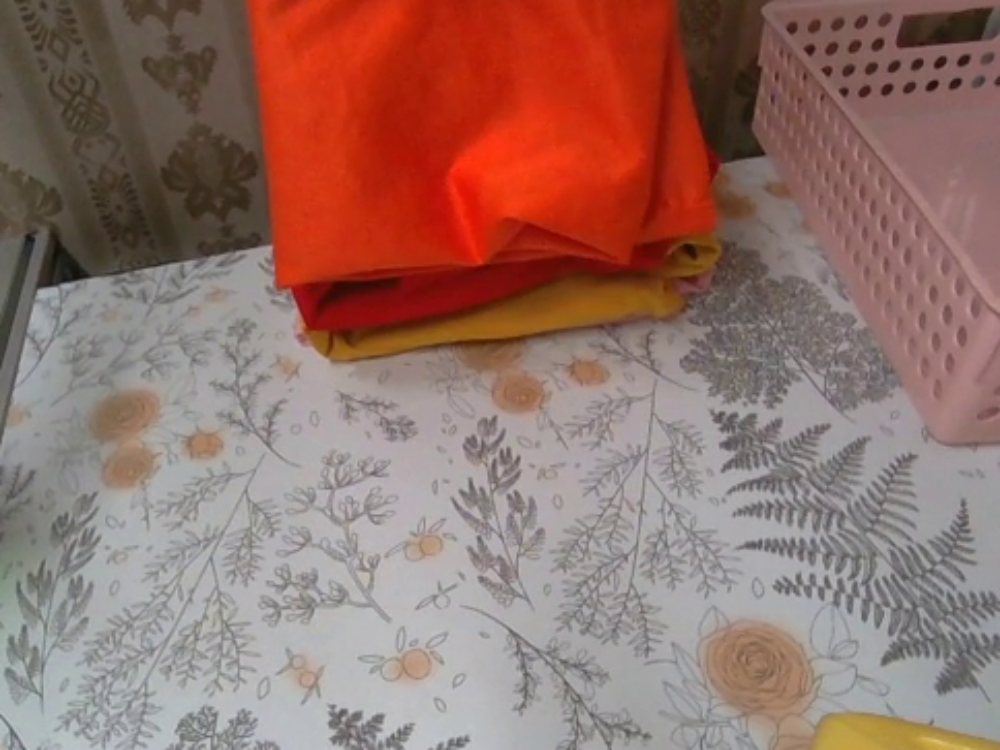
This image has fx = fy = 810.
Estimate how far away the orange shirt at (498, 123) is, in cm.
37.3
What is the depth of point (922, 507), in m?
0.343
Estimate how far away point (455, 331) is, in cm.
43.2
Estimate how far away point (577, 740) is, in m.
0.291
